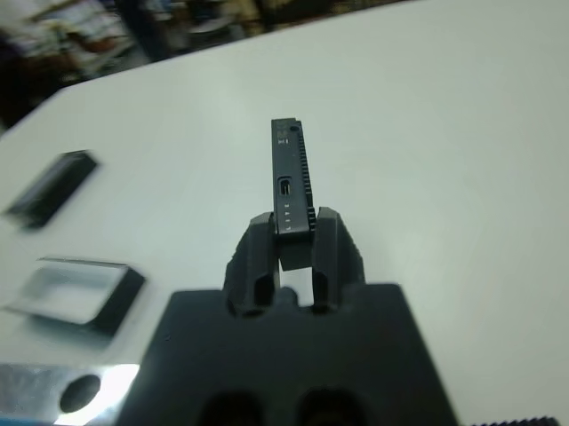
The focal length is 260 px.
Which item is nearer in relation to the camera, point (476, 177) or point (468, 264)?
point (468, 264)

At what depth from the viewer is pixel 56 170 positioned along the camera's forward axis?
32.3 centimetres

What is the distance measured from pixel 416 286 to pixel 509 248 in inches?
2.22

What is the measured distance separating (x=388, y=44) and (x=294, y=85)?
135 mm

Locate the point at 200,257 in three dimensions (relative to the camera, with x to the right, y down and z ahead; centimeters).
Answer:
(-7.2, 2.3, 20.5)

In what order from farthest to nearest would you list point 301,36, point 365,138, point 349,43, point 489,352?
point 301,36, point 349,43, point 365,138, point 489,352

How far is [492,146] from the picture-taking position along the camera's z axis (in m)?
0.194

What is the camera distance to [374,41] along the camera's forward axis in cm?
36.3

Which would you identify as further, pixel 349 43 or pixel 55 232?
pixel 349 43

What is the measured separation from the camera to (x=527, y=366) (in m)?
0.113

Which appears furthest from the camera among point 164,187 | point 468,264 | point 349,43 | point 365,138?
point 349,43

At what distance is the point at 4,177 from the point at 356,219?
1.977ft

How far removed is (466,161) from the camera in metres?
0.192

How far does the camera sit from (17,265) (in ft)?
0.872

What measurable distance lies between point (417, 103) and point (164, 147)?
0.296 m

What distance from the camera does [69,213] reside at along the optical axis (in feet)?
0.990

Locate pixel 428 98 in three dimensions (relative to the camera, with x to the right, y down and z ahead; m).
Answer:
(0.128, -0.123, 0.250)

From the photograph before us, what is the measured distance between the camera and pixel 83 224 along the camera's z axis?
0.914ft

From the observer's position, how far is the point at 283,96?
337 mm

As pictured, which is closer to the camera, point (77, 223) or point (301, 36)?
point (77, 223)

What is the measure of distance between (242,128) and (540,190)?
28.1 centimetres

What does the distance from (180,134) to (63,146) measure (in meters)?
0.262

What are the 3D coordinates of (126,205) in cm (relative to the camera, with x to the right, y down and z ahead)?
(-17.7, -2.4, 27.9)
